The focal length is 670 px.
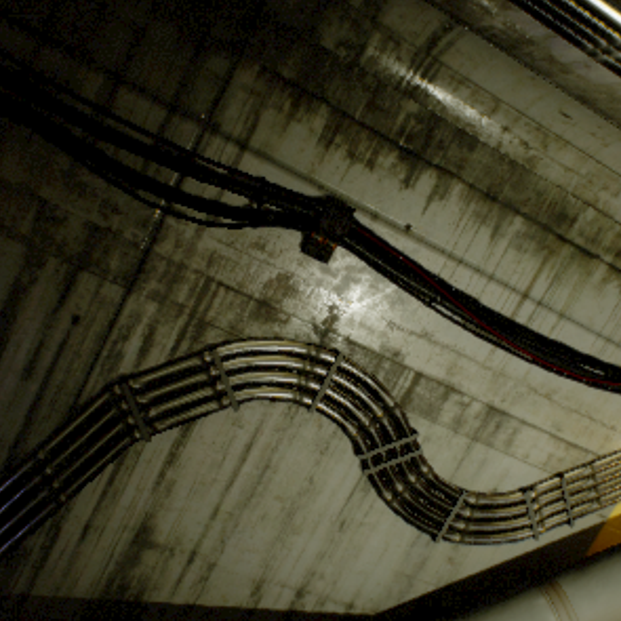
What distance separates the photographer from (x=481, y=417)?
4.92 meters

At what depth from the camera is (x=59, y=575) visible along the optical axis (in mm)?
4651

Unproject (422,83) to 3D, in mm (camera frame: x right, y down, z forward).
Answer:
(702, -1416, 4195)

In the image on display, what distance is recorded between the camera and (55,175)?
3.99 metres

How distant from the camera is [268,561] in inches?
193

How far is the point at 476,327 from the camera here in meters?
4.68

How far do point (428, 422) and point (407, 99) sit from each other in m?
2.23

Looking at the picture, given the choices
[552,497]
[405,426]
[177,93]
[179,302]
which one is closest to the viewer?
[177,93]

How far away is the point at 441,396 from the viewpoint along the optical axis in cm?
482

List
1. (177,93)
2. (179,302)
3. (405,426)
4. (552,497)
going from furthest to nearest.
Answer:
(552,497) → (405,426) → (179,302) → (177,93)

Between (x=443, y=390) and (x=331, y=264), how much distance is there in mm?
1258

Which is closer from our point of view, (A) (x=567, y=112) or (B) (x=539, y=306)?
(A) (x=567, y=112)

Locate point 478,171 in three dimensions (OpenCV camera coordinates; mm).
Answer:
(1120, -917, 4434)

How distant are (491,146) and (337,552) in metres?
3.10

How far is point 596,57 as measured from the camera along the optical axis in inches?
116

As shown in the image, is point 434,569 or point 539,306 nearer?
point 539,306

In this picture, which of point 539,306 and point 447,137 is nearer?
point 447,137

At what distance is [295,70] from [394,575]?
3.72 meters

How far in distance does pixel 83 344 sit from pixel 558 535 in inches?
154

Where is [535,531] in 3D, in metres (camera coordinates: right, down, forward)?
(1.75, 1.71, 5.15)

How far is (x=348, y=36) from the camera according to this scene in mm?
4044

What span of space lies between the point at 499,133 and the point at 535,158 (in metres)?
0.32

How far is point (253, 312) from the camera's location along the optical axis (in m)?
4.41
